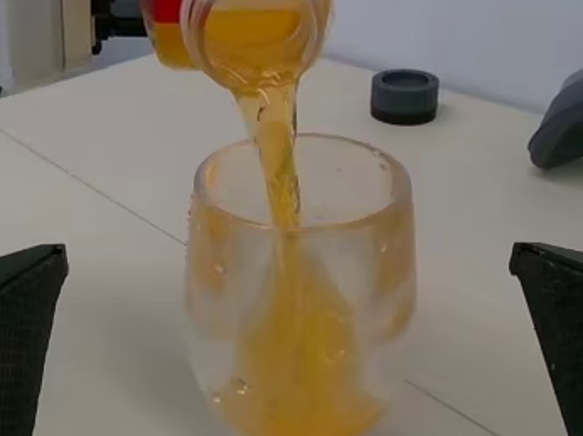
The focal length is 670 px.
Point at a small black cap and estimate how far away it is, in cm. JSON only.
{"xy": [406, 96], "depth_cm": 62.5}
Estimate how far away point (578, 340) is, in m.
0.09
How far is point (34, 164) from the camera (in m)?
0.61
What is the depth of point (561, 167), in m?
0.54
